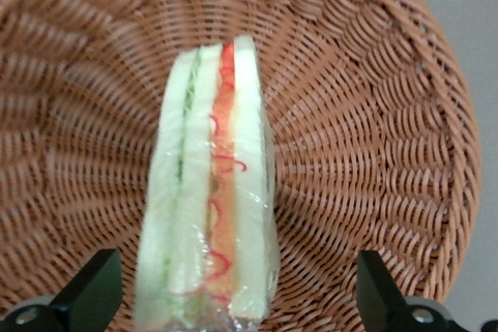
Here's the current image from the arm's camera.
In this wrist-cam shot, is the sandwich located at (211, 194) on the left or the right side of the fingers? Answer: My answer: left.
